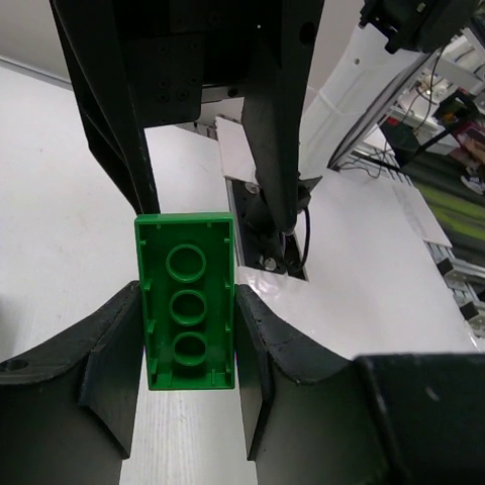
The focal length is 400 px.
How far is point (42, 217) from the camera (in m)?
0.504
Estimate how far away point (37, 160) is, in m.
0.562
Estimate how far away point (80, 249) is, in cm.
50.0
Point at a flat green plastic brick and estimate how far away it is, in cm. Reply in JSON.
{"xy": [185, 315], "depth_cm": 13.8}
